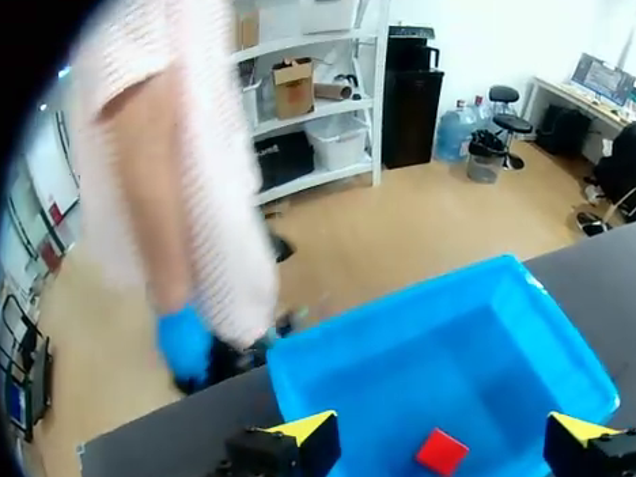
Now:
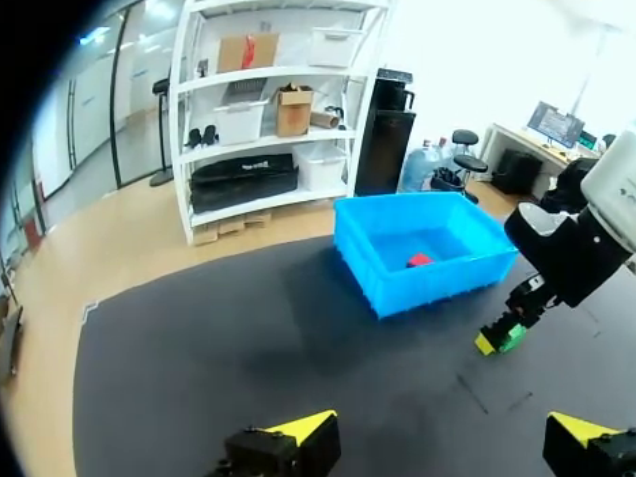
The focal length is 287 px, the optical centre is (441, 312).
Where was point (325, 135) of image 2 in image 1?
[336, 108]
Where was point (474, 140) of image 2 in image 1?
[515, 97]
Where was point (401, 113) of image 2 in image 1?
[426, 73]
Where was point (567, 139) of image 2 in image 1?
[617, 95]
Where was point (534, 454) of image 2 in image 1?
out of view
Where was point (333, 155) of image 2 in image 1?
[352, 128]
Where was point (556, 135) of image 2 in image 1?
[605, 90]
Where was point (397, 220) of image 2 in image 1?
[401, 328]
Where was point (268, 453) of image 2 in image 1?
on the gripper
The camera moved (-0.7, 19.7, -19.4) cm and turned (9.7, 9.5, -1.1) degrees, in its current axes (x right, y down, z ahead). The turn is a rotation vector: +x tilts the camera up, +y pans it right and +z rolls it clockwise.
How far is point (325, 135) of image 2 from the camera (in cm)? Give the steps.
Same point in image 1: (336, 108)
Lens distortion: too large to triangulate
Depth by eye ≈ 128.1 cm
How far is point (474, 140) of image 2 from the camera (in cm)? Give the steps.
Same point in image 1: (515, 97)
Lens distortion: too large to triangulate
Depth by eye ≈ 205.7 cm
